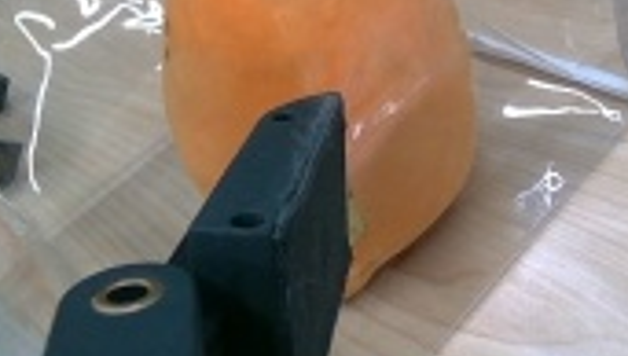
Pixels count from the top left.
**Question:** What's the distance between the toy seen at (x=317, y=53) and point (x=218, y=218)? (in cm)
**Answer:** Around 16.6 centimeters.

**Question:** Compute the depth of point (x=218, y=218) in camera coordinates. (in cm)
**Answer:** The camera is 8.0 centimeters from point (x=218, y=218).

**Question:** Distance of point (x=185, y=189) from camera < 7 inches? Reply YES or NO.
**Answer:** NO

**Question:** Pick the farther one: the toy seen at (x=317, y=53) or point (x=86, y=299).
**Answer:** The toy seen at (x=317, y=53) is the farther one.

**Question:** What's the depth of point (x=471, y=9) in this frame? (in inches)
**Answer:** Depth: 16.0 inches.

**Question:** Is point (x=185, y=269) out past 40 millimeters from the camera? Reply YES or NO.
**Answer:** YES

